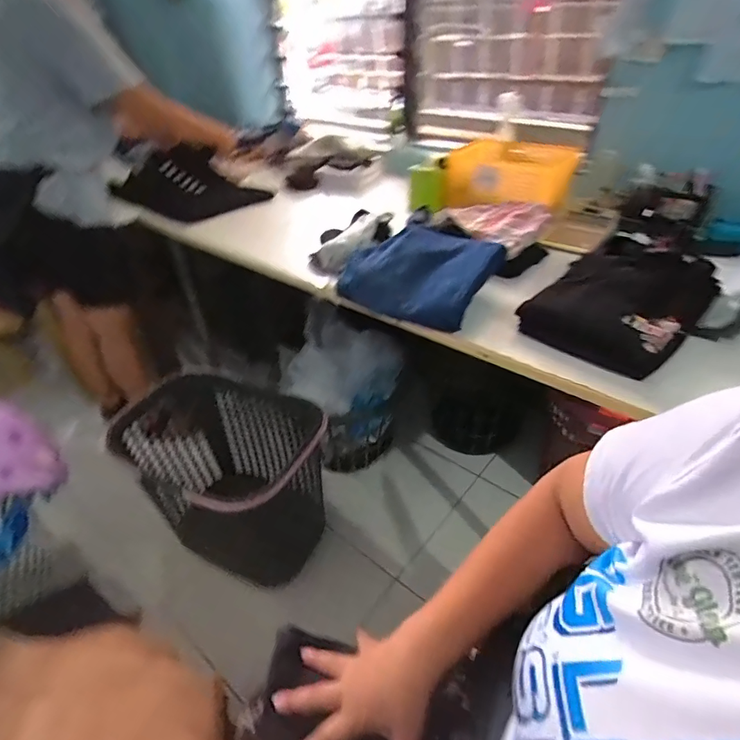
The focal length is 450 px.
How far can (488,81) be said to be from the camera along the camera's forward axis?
1173 millimetres

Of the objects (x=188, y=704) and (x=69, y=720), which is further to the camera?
(x=188, y=704)

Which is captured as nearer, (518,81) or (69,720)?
(69,720)

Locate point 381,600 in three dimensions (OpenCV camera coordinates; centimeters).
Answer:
(2.8, 53.8, 105.1)

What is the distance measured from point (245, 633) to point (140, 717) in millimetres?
488

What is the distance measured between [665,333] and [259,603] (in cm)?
96.8

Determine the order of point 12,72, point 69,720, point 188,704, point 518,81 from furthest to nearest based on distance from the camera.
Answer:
point 518,81 > point 12,72 > point 188,704 > point 69,720

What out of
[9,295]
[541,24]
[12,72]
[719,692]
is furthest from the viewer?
[9,295]

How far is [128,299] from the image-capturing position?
1329 millimetres

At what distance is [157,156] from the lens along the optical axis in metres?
1.303

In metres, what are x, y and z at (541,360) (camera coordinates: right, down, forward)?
(0.242, -0.014, 0.638)

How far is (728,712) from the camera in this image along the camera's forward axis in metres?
0.183

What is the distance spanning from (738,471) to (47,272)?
60.37 inches

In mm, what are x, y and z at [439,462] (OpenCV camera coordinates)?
(206, 275, 1347)

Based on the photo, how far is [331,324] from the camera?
121.9 centimetres

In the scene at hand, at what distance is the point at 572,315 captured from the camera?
0.682 meters

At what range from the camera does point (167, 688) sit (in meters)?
0.555

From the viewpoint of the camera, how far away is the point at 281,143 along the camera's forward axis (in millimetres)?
1521

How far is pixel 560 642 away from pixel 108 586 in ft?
4.139

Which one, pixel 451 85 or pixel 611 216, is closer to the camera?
pixel 611 216

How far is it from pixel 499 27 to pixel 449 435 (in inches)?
51.11

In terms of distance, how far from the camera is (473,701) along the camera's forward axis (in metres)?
0.433

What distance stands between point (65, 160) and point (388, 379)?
0.924 meters
